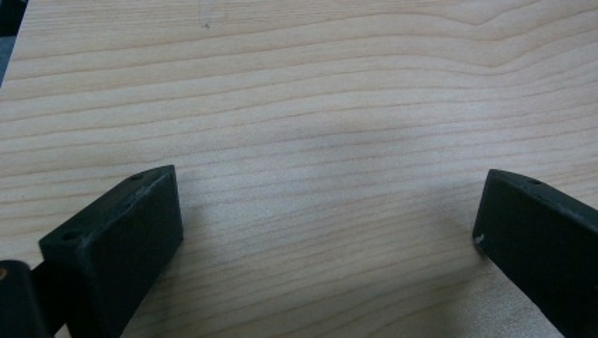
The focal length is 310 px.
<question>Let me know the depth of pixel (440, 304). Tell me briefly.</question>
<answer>The camera depth at pixel (440, 304) is 3.6in.</answer>
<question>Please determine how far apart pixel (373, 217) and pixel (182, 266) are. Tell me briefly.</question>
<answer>The distance of pixel (373, 217) from pixel (182, 266) is about 2.5in.</answer>
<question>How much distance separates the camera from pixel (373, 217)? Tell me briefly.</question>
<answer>The camera depth at pixel (373, 217) is 4.0in.</answer>
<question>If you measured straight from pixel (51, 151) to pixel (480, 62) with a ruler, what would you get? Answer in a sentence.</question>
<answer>The segment joining pixel (51, 151) and pixel (480, 62) has a length of 6.8in.</answer>
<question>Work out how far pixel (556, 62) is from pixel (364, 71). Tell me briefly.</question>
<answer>The real-world distance between pixel (556, 62) and pixel (364, 71) is approximately 3.2in.</answer>
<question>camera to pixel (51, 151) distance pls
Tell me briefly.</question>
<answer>The distance from the camera to pixel (51, 151) is 4.4in.</answer>
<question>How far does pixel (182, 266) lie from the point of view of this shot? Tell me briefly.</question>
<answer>The camera sees pixel (182, 266) at a depth of 3.7in.</answer>
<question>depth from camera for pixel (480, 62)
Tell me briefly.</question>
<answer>In this image, the depth of pixel (480, 62) is roughly 5.1in.</answer>
